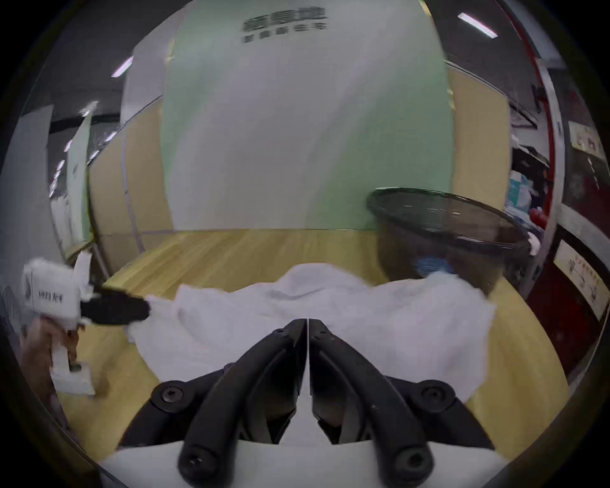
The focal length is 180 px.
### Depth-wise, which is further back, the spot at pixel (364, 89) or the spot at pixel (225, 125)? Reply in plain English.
The spot at pixel (225, 125) is further.

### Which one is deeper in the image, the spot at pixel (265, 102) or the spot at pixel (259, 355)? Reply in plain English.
The spot at pixel (265, 102) is deeper.

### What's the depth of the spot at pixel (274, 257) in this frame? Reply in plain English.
Estimated at 454 millimetres.

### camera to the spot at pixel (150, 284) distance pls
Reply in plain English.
Depth: 363 millimetres.

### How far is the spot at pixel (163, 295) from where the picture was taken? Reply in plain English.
About 325 millimetres.

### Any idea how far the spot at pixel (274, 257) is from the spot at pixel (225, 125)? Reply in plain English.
Best guess: 486 millimetres.

